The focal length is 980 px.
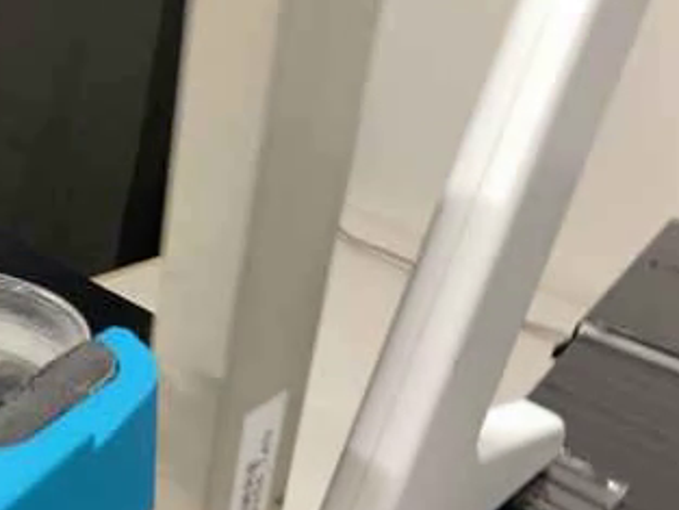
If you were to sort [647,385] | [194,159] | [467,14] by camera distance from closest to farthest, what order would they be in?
[194,159], [647,385], [467,14]

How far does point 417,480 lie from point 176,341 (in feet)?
0.257

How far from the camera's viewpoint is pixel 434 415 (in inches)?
9.90

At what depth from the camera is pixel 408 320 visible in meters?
0.252

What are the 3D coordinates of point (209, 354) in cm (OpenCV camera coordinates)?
(-2.9, 2.3, 21.8)

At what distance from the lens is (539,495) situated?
0.352 metres

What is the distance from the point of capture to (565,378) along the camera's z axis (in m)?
0.457

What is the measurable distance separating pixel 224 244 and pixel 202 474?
2.25 inches

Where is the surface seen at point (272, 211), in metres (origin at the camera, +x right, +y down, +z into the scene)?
(-0.015, -0.009, 0.212)

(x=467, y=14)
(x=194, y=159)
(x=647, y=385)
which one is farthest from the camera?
(x=467, y=14)

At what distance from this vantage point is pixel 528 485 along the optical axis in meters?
0.356

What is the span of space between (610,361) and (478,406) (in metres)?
0.231

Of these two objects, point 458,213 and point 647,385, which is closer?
point 458,213

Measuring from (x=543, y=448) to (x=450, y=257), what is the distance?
128 mm

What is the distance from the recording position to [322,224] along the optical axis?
0.769 feet

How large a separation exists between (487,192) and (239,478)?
9.3 cm

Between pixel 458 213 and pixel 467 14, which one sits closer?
pixel 458 213

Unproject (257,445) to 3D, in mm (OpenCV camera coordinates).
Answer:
(-21, 48, 244)

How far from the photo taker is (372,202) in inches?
34.49

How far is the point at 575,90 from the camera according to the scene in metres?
0.244

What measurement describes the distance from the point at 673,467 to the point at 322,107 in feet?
0.860

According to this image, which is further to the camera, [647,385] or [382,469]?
[647,385]

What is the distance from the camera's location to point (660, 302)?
57.0 cm
